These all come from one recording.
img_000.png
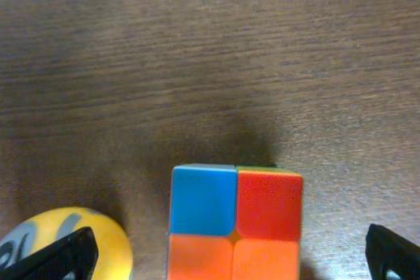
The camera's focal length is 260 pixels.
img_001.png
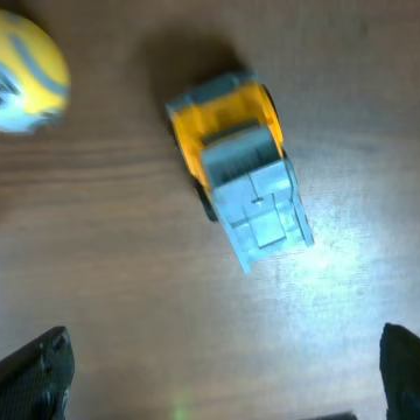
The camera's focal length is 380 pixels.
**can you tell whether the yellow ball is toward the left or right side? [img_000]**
Left.

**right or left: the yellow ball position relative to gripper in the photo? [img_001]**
Left.

